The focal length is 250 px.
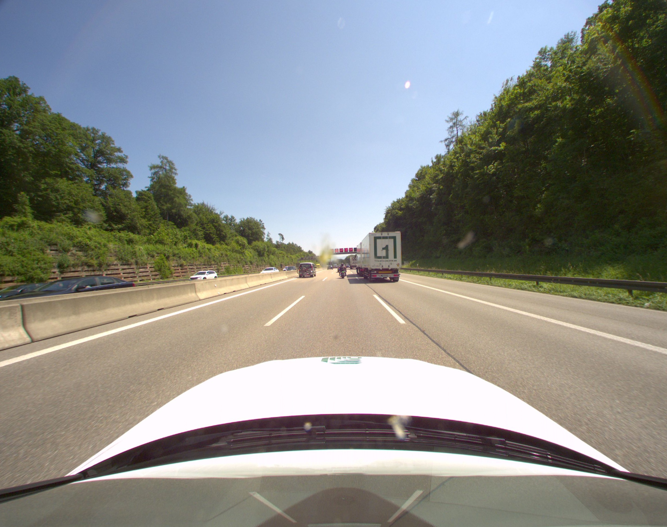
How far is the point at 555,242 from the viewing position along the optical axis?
1757 centimetres

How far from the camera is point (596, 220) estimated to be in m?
16.7

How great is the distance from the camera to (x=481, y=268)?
21.3 meters

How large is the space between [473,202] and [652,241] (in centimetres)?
2111

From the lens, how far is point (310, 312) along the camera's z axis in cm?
806

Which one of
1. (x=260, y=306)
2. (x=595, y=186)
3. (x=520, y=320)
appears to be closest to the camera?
(x=520, y=320)

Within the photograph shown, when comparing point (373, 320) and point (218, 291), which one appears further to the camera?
point (218, 291)

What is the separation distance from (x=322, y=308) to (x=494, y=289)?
403 inches

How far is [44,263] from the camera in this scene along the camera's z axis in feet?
81.1

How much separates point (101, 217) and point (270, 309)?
63.2 m

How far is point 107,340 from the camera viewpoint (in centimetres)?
532

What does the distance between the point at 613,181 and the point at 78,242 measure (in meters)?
48.8

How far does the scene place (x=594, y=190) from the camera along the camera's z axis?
17.4 metres

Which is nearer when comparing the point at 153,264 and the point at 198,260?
the point at 153,264

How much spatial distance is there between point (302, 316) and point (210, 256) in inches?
2223

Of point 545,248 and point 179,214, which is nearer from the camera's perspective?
point 545,248

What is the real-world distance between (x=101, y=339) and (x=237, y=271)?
6752 cm

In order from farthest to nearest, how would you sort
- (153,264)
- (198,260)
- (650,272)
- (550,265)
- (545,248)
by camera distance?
1. (198,260)
2. (153,264)
3. (545,248)
4. (550,265)
5. (650,272)

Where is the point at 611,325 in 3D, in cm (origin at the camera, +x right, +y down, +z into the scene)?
(617, 142, 563)

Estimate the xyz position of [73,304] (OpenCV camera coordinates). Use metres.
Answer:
(-6.56, 1.04, 6.17)

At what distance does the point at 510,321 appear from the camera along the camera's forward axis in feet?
20.7

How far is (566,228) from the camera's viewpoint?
1935 cm

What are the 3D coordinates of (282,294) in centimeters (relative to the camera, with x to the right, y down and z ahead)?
(-291, 170, 1317)
